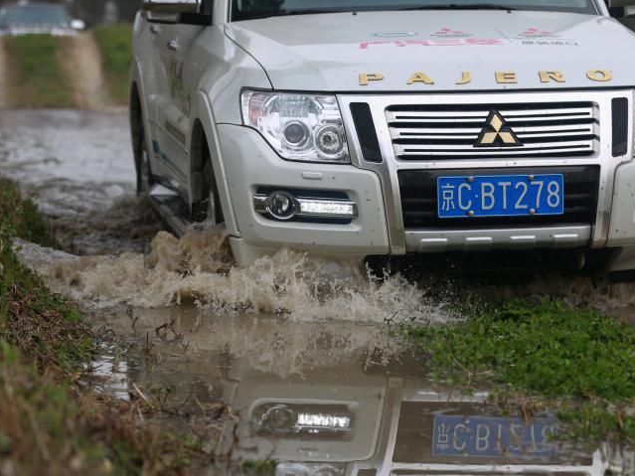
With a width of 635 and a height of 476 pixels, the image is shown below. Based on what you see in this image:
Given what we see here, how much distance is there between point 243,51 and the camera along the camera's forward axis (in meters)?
6.62

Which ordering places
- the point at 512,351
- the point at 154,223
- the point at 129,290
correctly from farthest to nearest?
the point at 154,223 → the point at 129,290 → the point at 512,351

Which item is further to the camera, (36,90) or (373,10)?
(36,90)

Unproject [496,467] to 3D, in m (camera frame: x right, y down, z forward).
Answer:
(0.51, 0.65, 4.27)

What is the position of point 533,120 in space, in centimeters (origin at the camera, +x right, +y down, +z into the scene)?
(87, -48, 611)

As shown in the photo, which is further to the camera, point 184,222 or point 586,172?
point 184,222

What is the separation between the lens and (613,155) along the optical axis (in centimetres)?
616

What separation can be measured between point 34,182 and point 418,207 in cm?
707

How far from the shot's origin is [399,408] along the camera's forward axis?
197 inches

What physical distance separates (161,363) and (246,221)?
0.90 m

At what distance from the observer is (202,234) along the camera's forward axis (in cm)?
690

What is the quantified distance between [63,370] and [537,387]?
161cm

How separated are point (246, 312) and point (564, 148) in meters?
1.50

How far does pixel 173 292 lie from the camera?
21.8ft

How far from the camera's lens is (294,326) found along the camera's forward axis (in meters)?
6.19

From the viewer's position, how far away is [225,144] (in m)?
6.31

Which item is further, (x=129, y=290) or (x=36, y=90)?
(x=36, y=90)

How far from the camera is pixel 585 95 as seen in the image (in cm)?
617

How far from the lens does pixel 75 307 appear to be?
640cm

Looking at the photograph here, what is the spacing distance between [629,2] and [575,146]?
175 centimetres

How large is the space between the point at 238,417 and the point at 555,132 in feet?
6.79

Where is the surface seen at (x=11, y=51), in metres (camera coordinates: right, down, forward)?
(-7.02, -4.30, 35.36)

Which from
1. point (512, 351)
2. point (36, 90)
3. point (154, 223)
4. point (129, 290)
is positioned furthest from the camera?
point (36, 90)
